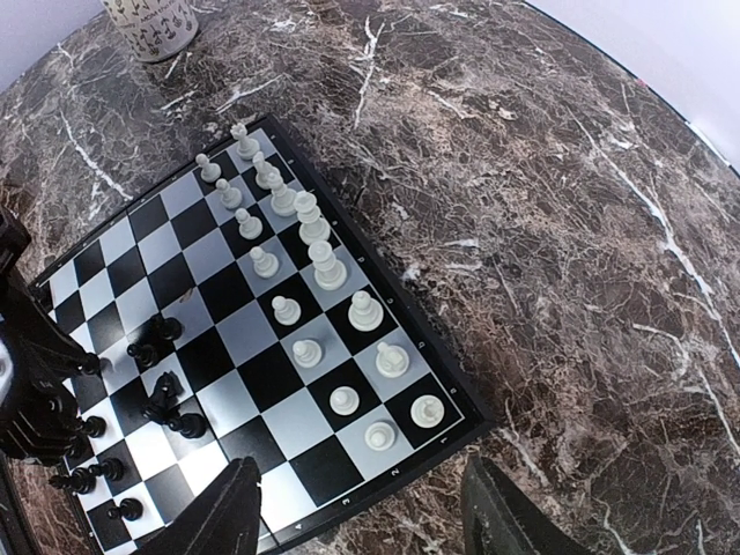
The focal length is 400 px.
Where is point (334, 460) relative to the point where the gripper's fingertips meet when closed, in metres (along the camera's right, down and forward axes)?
(-0.014, 0.048, 0.108)

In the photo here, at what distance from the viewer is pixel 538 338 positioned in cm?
23.0

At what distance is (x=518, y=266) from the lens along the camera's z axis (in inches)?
9.76

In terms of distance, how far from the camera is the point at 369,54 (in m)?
0.34

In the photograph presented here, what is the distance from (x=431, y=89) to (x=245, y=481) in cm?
32.2

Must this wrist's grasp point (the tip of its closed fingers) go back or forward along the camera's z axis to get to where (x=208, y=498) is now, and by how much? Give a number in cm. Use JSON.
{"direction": "back", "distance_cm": 2.2}

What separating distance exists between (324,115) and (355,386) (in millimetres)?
220

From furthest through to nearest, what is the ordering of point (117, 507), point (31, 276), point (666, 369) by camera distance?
point (31, 276)
point (666, 369)
point (117, 507)

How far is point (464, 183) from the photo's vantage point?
0.27m

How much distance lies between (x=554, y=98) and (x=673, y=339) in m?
0.22

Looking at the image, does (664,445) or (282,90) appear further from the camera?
(282,90)

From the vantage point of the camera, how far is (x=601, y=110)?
290mm

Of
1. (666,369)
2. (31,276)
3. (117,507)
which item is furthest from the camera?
(31,276)

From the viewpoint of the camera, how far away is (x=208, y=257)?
255mm

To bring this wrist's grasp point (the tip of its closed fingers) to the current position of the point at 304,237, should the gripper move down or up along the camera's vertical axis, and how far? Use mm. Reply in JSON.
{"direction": "up", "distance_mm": 77}

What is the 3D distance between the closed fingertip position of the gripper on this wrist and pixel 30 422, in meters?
0.11

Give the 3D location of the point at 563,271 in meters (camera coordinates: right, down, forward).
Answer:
(0.138, -0.005, 0.243)

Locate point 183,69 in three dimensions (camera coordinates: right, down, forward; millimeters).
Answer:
(-194, -229, 365)

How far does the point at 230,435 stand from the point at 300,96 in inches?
10.91

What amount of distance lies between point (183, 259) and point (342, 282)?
0.378 feet

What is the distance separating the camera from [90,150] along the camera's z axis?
1.113ft

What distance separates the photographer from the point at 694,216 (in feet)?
0.80

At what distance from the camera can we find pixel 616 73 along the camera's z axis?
30.6 centimetres

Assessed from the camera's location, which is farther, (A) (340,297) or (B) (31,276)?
(B) (31,276)

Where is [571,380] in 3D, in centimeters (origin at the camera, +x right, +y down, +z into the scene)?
(13.2, 6.4, 21.8)

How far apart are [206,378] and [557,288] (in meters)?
0.23

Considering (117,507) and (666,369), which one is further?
(666,369)
